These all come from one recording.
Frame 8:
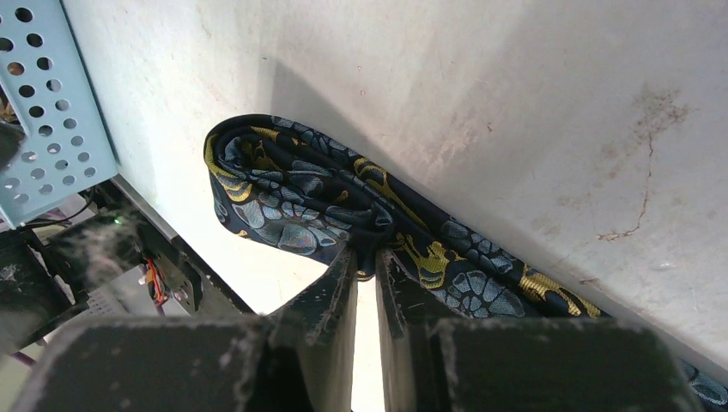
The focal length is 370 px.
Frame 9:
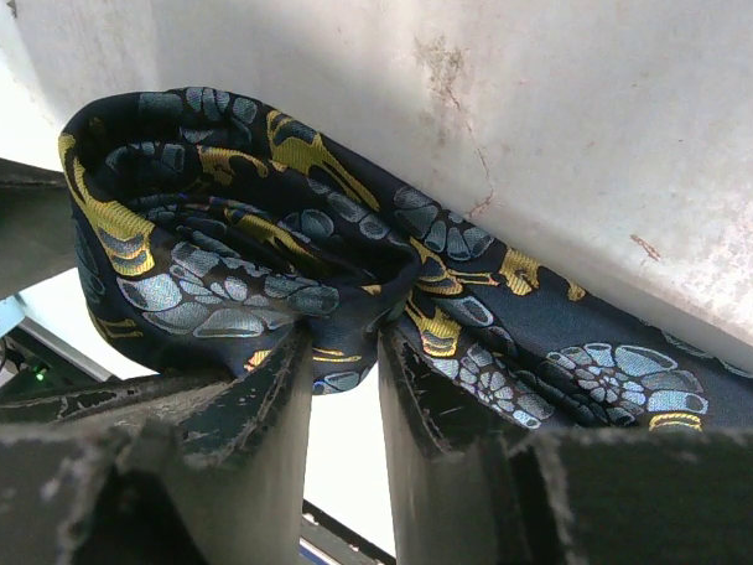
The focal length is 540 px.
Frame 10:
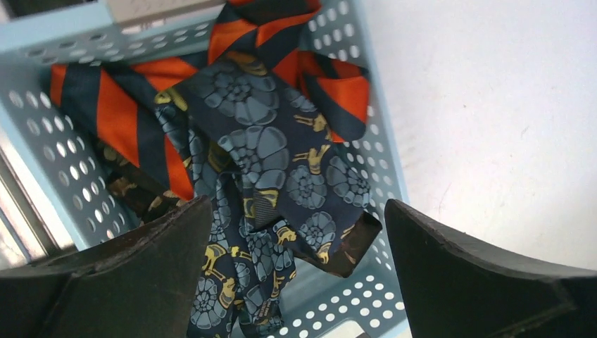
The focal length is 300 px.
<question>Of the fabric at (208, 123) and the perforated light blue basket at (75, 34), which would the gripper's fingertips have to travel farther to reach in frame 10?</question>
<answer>the perforated light blue basket</answer>
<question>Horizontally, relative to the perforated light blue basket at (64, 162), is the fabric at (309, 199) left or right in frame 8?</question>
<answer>right</answer>
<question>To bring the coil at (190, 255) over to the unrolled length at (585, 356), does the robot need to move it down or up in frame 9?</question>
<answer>down</answer>
